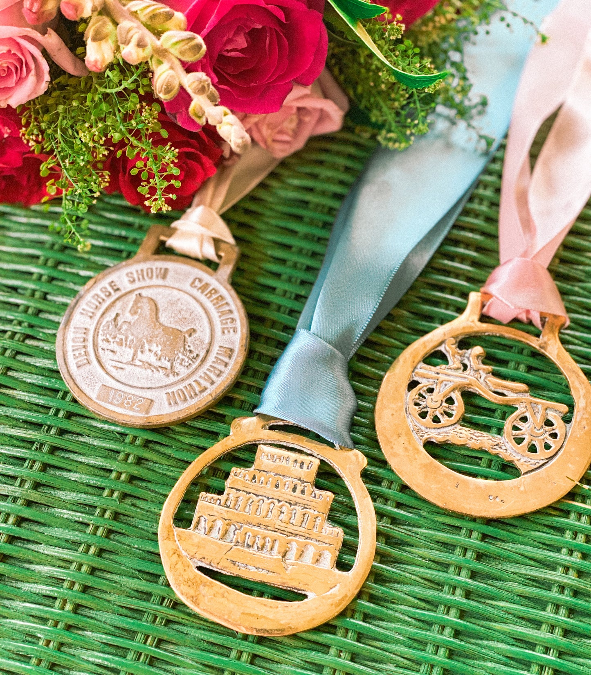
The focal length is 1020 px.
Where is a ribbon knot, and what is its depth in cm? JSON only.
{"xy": [522, 292], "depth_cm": 39.6}
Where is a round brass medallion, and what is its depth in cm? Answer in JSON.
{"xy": [267, 532], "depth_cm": 36.7}
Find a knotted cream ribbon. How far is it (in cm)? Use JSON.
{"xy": [219, 202], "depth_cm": 42.7}
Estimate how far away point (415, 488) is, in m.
0.375
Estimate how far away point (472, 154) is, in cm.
44.7
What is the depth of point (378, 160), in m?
0.445
